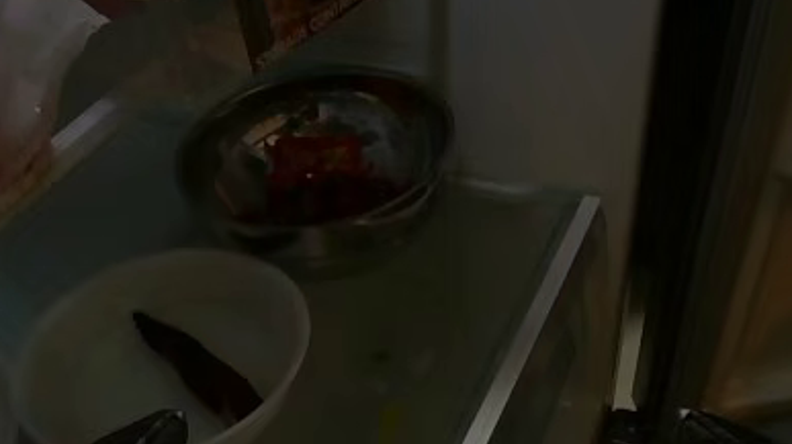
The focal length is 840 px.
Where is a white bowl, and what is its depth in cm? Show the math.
Pixel: (89, 377)
Edge pixels: (34, 328), (292, 378)
Span in the image = √((292 - 34)² + (378 - 328)²) = 263 px
True span ≈ 14.9 cm
Depth = focal length × true span / span in the image = 840 × 14.9 / 263 = 47.6 cm
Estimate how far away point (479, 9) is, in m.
0.507
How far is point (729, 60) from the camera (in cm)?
47.2
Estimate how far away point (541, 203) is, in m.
0.576
